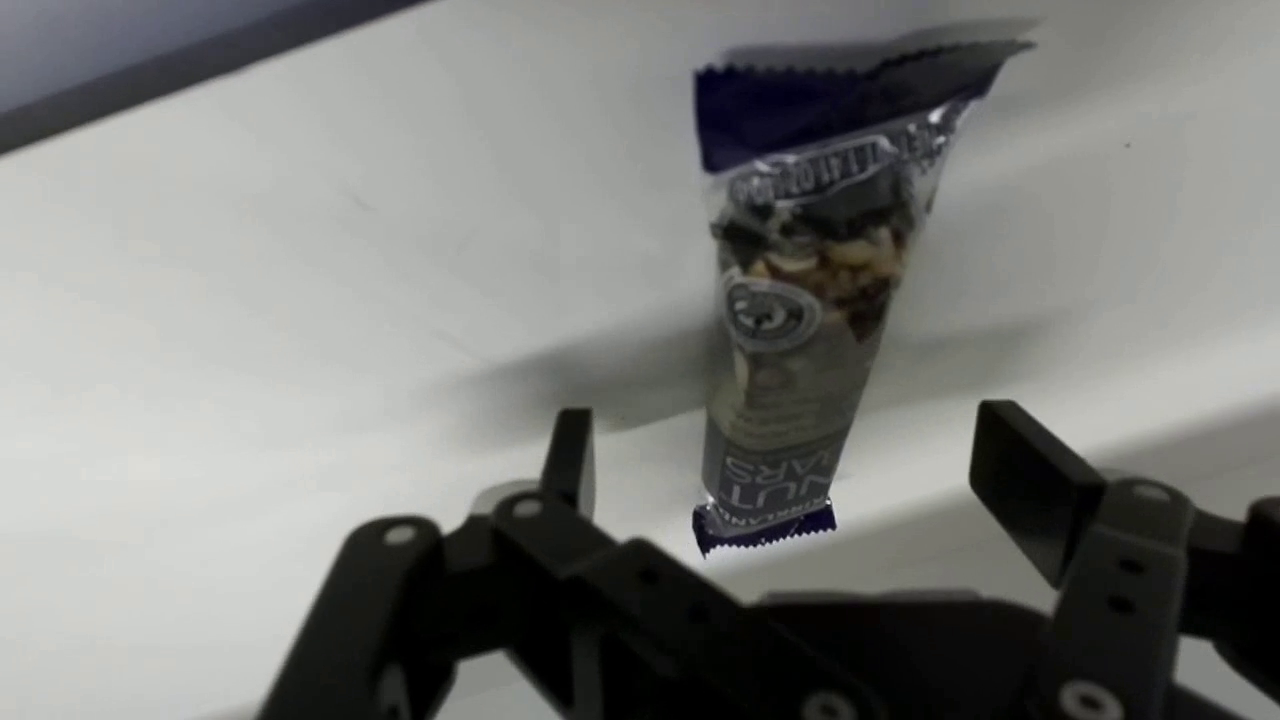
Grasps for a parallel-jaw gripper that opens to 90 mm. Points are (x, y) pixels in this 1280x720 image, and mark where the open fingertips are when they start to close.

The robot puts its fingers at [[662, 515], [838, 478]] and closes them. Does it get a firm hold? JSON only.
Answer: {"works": false, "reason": "slips"}

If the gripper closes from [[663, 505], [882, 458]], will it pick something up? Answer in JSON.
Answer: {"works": false, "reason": "off_balance"}

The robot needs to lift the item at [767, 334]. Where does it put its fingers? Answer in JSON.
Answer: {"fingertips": [[665, 395], [889, 356]]}

